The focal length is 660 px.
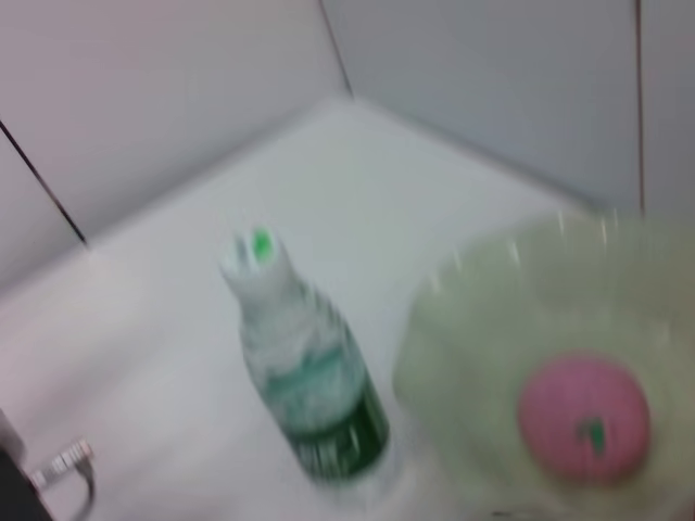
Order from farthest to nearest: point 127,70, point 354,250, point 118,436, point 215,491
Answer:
point 127,70, point 354,250, point 118,436, point 215,491

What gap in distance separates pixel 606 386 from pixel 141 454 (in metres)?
0.324

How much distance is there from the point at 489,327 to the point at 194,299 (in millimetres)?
280

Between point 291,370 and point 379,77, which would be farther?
point 379,77

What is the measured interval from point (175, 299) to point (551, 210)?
340 mm

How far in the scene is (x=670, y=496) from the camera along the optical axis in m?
0.313

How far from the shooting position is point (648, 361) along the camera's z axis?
40.8cm

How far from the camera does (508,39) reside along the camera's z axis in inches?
19.94

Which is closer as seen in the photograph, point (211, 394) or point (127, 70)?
point (211, 394)

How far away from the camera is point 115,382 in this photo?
1.786 ft

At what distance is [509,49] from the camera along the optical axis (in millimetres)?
512

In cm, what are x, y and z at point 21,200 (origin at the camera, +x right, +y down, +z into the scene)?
(-35.2, -6.5, 70.1)

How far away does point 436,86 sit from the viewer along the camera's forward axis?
2.071ft

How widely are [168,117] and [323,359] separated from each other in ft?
1.604

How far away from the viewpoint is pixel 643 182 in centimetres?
47.5

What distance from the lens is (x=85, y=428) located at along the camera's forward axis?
0.516m

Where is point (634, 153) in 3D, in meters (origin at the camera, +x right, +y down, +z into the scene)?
(0.197, -0.076, 0.465)

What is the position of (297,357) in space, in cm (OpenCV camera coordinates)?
(-2.9, 4.8, 32.9)

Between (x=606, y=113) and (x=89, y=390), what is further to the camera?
(x=89, y=390)

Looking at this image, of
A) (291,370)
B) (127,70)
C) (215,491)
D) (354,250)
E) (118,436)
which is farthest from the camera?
(127,70)

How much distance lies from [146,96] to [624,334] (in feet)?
1.760

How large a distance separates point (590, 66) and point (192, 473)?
1.278 ft

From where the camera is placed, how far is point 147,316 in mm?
596
